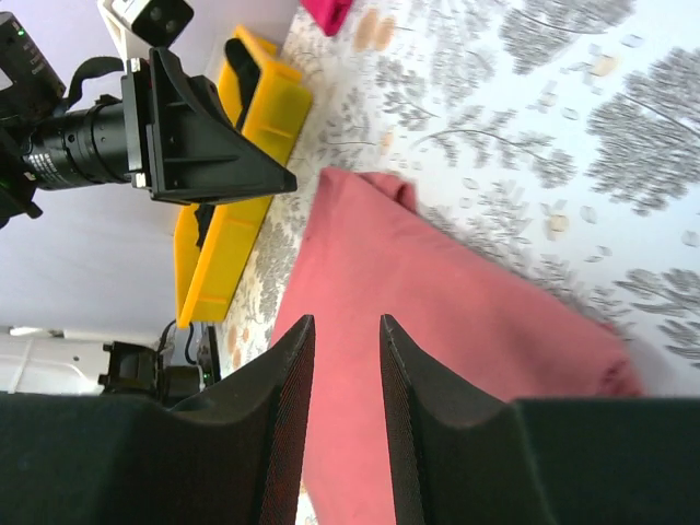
Query: If a crop mistakenly cut the part of the yellow bin at pixel 208,273 out of the photo, which half was kept, left or right?
Result: Right
Query: Hooking the yellow bin at pixel 208,273 and towing it rightward across the picture would take it which way, away from the centre or toward the centre?
Result: Toward the centre
